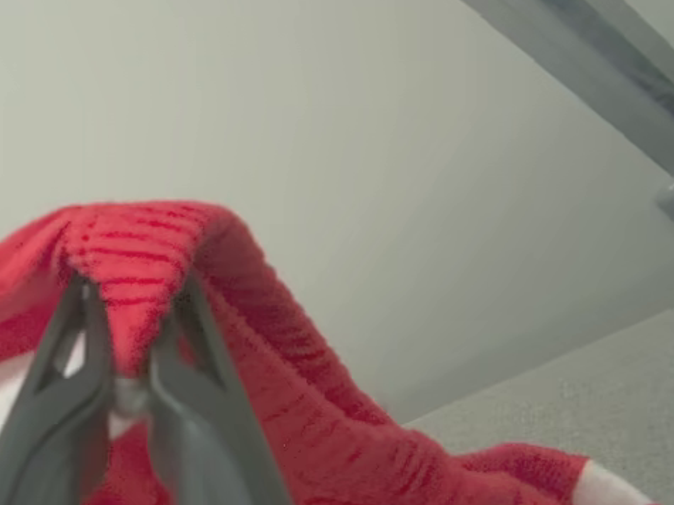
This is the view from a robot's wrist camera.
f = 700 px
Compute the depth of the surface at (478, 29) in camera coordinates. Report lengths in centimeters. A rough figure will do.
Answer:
61 centimeters
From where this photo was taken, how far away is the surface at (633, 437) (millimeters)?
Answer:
427 millimeters
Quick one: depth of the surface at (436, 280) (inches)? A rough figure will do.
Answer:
31 inches
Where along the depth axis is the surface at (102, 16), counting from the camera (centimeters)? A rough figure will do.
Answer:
60 centimeters
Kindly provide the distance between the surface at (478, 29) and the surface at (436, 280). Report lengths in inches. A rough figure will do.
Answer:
11 inches
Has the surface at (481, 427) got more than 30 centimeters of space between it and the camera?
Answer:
Yes
